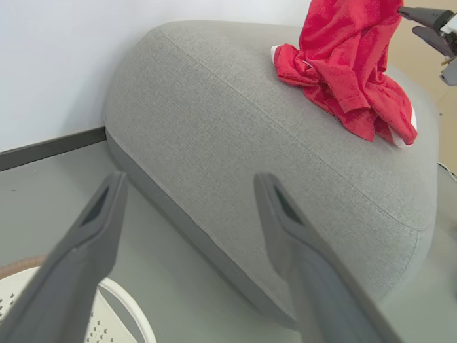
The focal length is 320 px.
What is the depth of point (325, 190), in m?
0.40
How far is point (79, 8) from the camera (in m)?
0.46
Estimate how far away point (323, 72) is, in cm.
44.1
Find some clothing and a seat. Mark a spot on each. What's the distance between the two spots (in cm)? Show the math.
Clothing: pixel (347, 61), depth ≈ 43.2 cm
Seat: pixel (236, 126), depth ≈ 45.3 cm
Offset in the image plane ≈ 17.4 cm
Depth offset = 45.3 - 43.2 = 2.1 cm
Total distance = √(offset in the image plane² + depth offset²) = √(17.4² + 2.1²) = 17.5 cm
